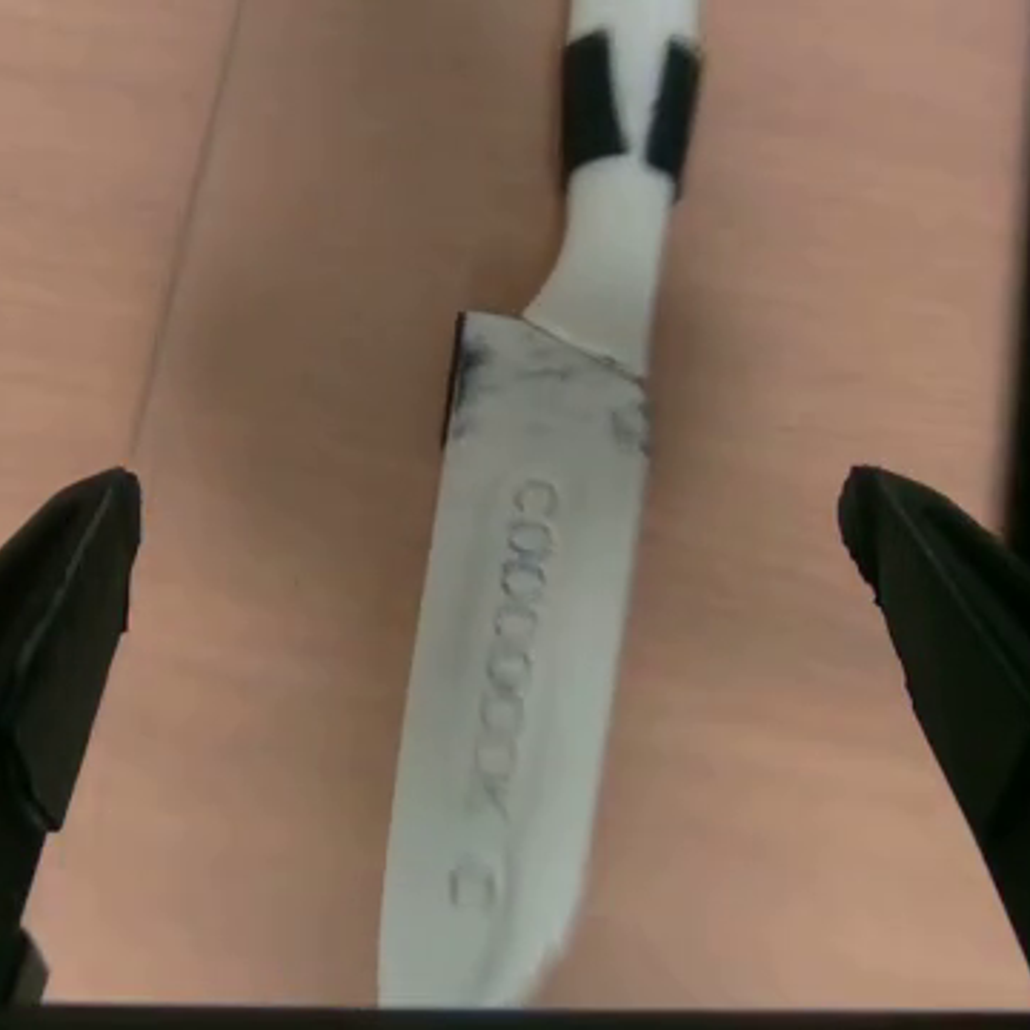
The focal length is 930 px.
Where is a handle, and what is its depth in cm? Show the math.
Pixel: (607, 158)
Edges: (568, 174), (678, 190)
Apparent size = sqrt((678 - 568)^2 + (190 - 174)^2) = 111 px
Real size ≈ 2.6 cm
Depth = focal length * real size / apparent size = 930 * 2.6 / 111 = 21.8 cm
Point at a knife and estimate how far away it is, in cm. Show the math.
Pixel: (525, 602)
Edges: (442, 488), (640, 516)
Apparent size = sqrt((640 - 442)^2 + (516 - 488)^2) = 200 px
Real size ≈ 4.4 cm
Depth = focal length * real size / apparent size = 930 * 4.4 / 200 = 20.5 cm
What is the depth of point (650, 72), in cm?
21.9
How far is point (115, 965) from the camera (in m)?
0.186
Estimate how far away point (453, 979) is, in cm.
17.5
